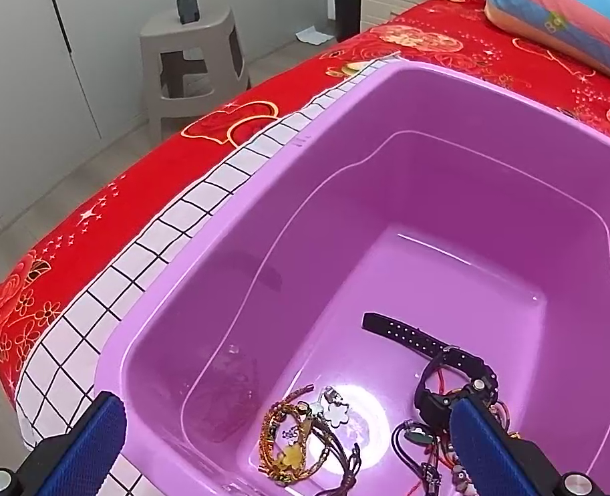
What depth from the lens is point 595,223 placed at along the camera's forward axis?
0.301m

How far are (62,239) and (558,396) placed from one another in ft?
1.847

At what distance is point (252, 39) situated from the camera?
183.7 cm

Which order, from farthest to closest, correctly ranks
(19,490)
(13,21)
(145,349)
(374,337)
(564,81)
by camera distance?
1. (13,21)
2. (564,81)
3. (374,337)
4. (145,349)
5. (19,490)

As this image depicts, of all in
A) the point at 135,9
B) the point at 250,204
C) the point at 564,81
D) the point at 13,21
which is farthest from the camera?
the point at 135,9

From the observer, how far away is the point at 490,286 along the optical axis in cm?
39.3

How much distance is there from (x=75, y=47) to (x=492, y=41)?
1.318 metres

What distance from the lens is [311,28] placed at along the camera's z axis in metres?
2.145

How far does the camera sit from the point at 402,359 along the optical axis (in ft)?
1.134

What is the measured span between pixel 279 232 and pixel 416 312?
0.625 ft

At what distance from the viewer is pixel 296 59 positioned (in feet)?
6.349

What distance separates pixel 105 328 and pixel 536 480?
39.8 centimetres

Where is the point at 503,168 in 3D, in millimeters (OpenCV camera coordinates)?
(181, -75, 339)

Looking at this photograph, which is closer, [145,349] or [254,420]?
[145,349]

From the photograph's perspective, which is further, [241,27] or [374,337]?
[241,27]

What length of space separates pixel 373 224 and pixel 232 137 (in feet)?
0.911

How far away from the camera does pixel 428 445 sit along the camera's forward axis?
0.292 m

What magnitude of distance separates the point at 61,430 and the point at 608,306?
0.488m

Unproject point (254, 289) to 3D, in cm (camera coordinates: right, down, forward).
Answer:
(-3.0, 2.5, 24.3)

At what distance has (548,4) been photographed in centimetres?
78.0

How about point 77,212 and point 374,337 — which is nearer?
point 374,337

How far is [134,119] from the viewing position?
1.532m

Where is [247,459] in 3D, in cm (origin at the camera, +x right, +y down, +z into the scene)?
(-4.5, 16.6, 28.9)
